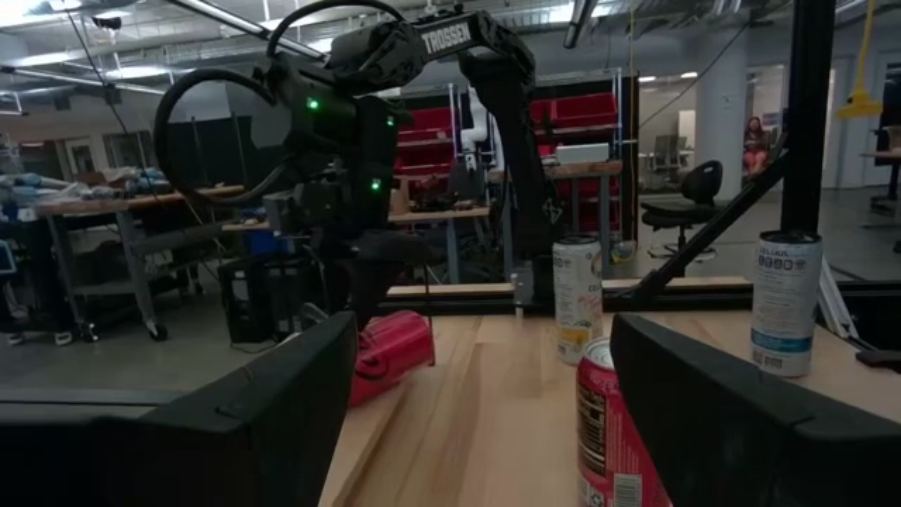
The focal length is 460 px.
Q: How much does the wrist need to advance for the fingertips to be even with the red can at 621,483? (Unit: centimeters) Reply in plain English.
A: The forward offset of the red can at 621,483 from the gripper's fingertips along the gripper's axis is 14.1 cm.
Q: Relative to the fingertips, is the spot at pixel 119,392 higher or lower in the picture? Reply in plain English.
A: The spot at pixel 119,392 is lower in the picture.
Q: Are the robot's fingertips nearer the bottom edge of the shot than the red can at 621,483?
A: No.
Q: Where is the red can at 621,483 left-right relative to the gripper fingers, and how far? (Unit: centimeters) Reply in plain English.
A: The left/right displacement of the red can at 621,483 relative to the tool tip is 10.4 cm right.
